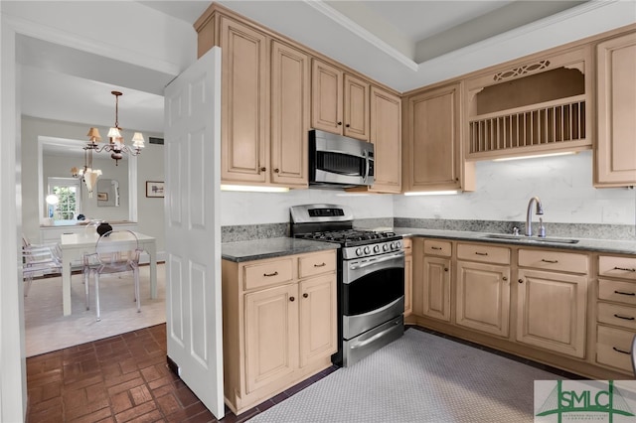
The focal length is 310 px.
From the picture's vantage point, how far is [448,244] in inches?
112

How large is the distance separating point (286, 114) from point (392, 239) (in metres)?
1.35

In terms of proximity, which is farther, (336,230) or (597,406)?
(336,230)

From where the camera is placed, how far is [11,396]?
4.93ft

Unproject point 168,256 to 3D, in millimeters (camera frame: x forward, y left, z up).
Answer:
(2295, 1095, -331)

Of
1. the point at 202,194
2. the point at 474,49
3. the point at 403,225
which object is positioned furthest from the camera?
the point at 403,225

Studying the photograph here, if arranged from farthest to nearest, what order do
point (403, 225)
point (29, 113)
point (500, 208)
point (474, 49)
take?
1. point (29, 113)
2. point (403, 225)
3. point (500, 208)
4. point (474, 49)

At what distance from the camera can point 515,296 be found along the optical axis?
2.48 meters

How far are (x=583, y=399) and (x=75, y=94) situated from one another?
242 inches

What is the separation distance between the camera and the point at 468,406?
1.88 metres

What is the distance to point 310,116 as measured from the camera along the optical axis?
8.36 feet

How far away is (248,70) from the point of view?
84.5 inches

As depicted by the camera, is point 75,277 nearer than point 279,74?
No

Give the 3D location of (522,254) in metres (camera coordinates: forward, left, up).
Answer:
(2.43, -1.58, -0.34)

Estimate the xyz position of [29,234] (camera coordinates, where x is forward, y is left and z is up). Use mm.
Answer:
(5422, 4992, -404)

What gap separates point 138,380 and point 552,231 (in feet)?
11.6

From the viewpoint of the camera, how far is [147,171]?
21.6ft

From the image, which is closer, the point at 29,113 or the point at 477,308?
the point at 477,308

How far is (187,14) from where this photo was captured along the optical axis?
2.07 meters

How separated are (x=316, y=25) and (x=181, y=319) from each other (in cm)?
224

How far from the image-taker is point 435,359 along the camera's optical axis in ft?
8.04

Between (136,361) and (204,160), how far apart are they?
70.8 inches

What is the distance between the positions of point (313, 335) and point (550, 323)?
176 centimetres
